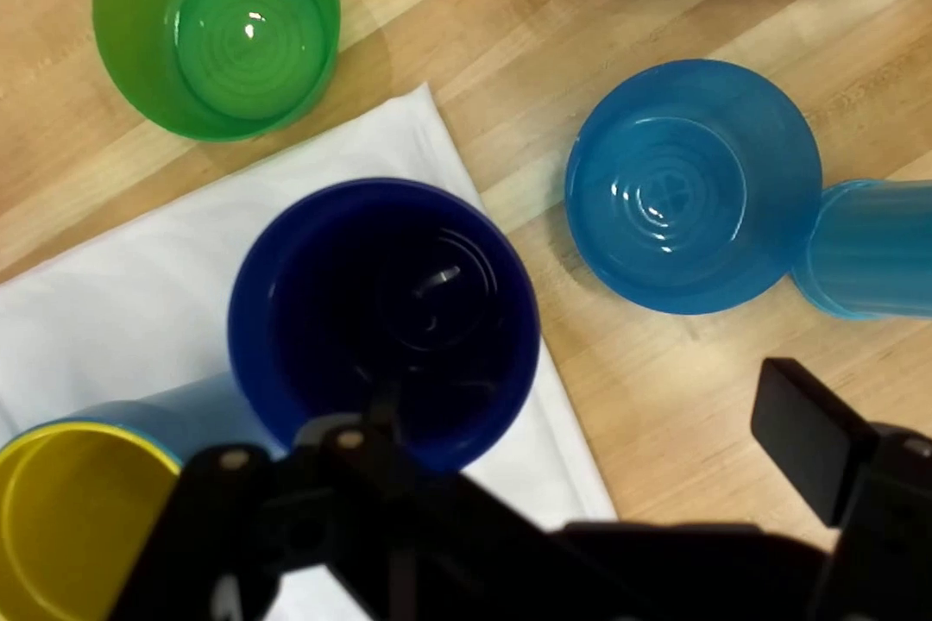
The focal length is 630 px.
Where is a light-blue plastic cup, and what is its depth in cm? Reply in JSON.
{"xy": [902, 251], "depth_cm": 26.1}
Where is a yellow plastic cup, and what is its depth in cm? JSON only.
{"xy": [66, 527], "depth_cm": 24.7}
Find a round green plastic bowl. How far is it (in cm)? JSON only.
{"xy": [250, 64], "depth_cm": 34.7}
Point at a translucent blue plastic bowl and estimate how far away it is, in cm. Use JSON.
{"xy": [694, 185], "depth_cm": 34.3}
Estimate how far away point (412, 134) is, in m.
0.34
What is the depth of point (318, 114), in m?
0.35
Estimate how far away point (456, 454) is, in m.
0.19
